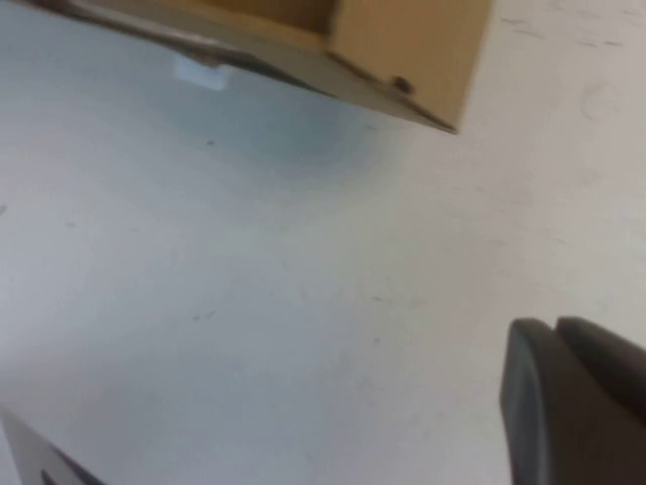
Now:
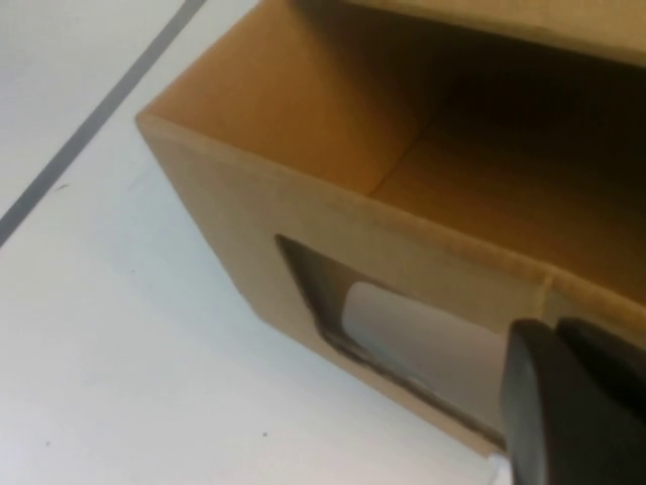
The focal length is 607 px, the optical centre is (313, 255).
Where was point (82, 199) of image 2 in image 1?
out of view
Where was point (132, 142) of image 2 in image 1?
out of view
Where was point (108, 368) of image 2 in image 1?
out of view
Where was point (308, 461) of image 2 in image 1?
out of view
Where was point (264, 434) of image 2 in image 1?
out of view
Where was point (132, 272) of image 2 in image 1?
out of view
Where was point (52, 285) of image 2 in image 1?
out of view
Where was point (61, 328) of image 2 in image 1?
out of view
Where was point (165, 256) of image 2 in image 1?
out of view
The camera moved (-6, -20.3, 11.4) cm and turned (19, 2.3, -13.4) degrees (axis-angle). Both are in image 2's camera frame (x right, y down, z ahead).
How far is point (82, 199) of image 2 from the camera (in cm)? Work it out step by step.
Match in image 1: out of view, so can't triangulate
Depth by eye ≈ 63.7 cm
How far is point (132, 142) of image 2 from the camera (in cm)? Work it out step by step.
Match in image 1: out of view, so can't triangulate
Depth by eye ≈ 67.9 cm
